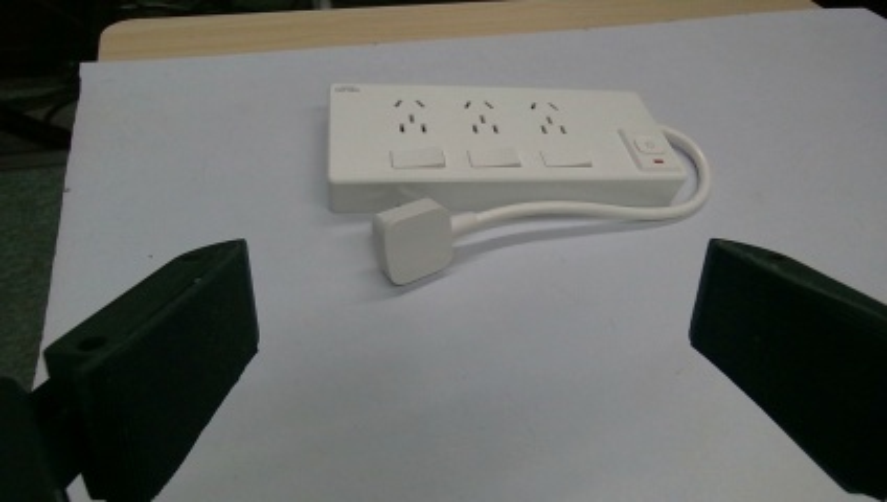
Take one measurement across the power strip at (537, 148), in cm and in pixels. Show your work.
Real size ≈ 20.8 cm
Endpoints: (329, 148), (670, 148)
Size in pixels = 670 - 329 = 341 px
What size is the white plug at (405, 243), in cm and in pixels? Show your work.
Real size ≈ 3.8 cm
Endpoints: (378, 253), (451, 228)
Size in pixels = √((451 - 378)² + (253 - 228)²) = 77 px
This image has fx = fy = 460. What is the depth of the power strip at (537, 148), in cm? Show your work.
Distance = focal length · real size / size in pixels = 460 · 20.8 / 341 = 28.1 cm
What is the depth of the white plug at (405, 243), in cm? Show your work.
Distance = focal length · real size / size in pixels = 460 · 3.8 / 77 = 22.7 cm
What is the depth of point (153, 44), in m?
0.33
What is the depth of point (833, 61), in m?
0.45
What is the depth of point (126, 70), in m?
0.30
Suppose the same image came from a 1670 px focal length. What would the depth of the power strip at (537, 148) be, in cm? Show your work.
Distance = focal length · real size / size in pixels = 1670 · 20.8 / 341 = 101.9 cm
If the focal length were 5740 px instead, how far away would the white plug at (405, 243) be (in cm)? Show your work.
Distance = focal length · real size / size in pixels = 5740 · 3.8 / 77 = 283.3 cm
